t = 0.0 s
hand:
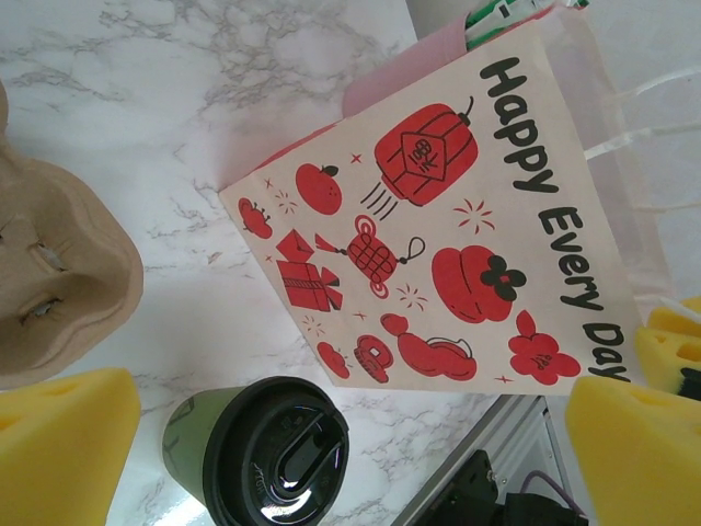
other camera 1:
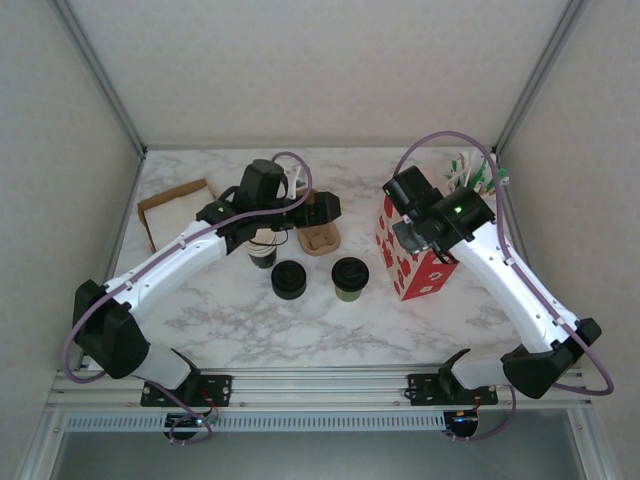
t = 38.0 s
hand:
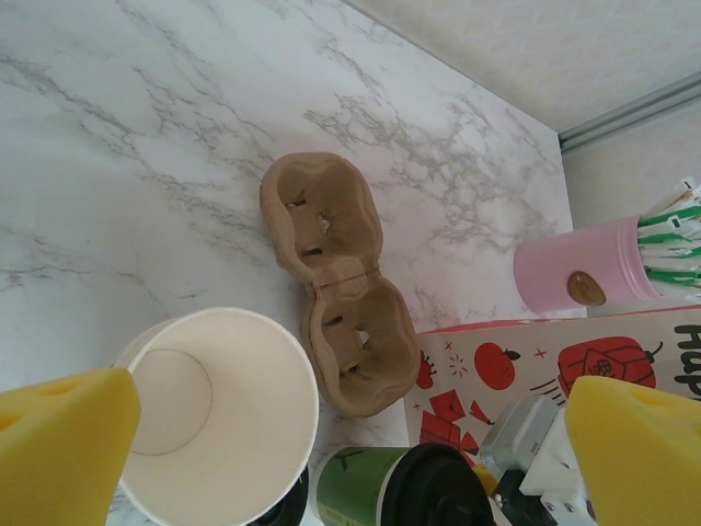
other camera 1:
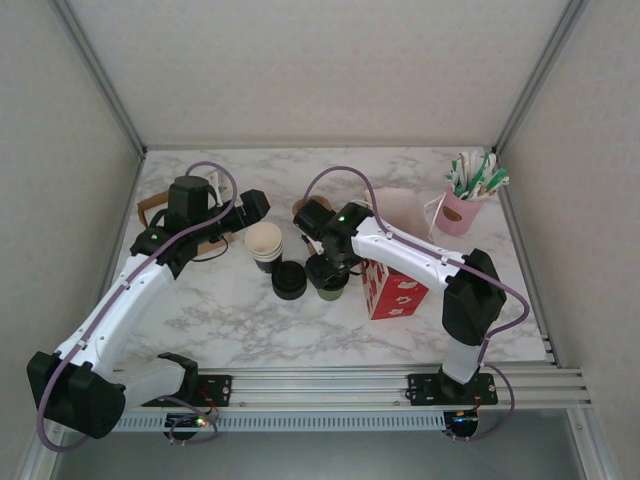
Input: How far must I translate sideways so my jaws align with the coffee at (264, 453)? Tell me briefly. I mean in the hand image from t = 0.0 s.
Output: Estimate: 4.5 centimetres to the left.
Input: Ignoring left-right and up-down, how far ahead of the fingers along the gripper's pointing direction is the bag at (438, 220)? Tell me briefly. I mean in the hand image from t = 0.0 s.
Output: 16.0 centimetres or so.
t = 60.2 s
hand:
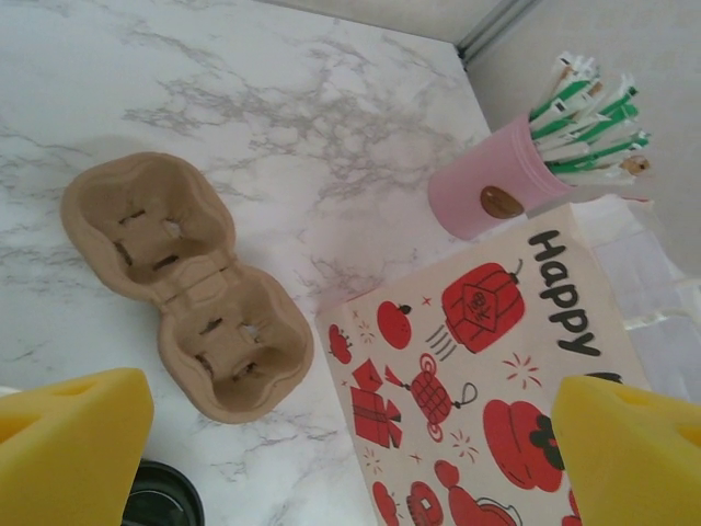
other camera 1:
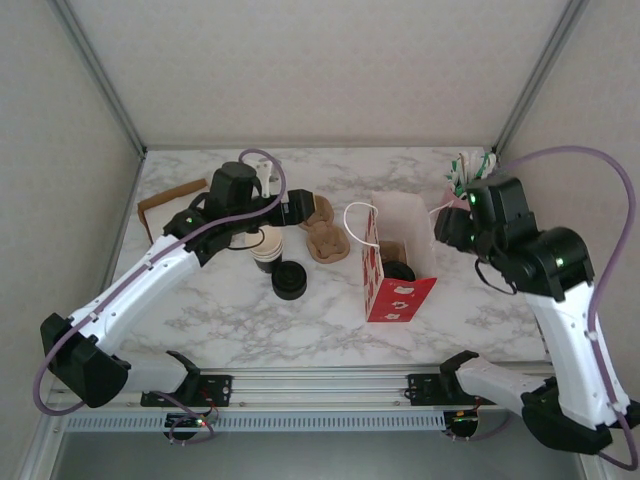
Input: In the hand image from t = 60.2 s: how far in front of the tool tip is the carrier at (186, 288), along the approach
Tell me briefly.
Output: The carrier at (186, 288): 18.8 centimetres.
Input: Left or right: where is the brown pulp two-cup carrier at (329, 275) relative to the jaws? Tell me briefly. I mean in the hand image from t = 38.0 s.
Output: From what I can see, left.
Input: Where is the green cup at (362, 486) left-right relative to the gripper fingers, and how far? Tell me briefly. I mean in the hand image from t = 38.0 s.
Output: Probably 0.6 centimetres to the right.
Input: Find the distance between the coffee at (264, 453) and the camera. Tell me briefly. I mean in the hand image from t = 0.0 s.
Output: Maybe 21.6 centimetres.
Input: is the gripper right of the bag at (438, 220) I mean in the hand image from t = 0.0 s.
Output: No
